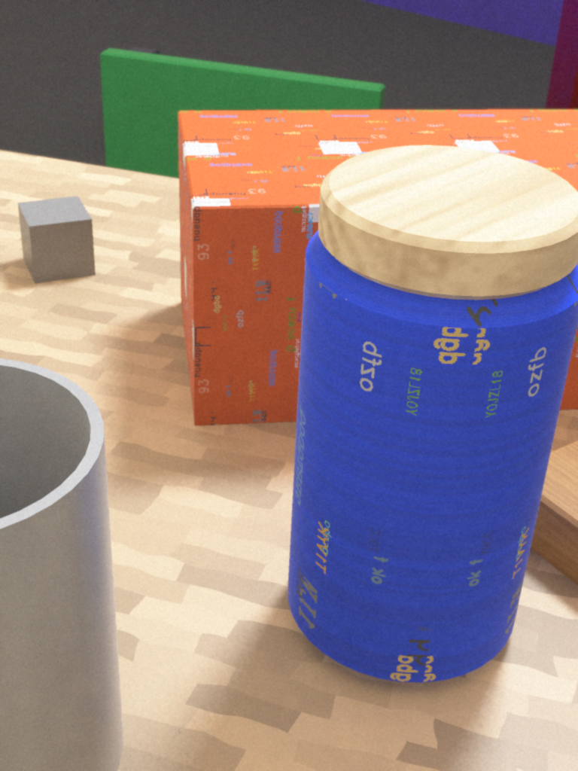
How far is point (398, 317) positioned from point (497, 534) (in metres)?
0.075

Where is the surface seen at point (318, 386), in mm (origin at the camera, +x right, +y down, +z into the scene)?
(8, 0, 282)

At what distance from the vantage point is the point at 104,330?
0.496 metres

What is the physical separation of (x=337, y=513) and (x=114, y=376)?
0.195 metres

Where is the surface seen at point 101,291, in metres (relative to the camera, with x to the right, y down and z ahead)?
(-0.093, -0.047, 0.529)

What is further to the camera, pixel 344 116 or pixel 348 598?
pixel 344 116

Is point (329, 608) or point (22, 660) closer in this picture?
point (22, 660)

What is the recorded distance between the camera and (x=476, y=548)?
29.1 cm

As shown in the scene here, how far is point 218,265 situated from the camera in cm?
39.5

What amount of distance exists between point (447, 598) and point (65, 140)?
2.801 meters

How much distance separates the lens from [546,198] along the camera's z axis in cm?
26.9

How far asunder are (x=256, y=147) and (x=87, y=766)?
25.6 cm

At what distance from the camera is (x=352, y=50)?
3.816 m

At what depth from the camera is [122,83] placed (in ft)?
6.164

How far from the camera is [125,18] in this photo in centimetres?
407.3

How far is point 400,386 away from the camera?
26.3 centimetres

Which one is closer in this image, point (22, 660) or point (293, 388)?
point (22, 660)
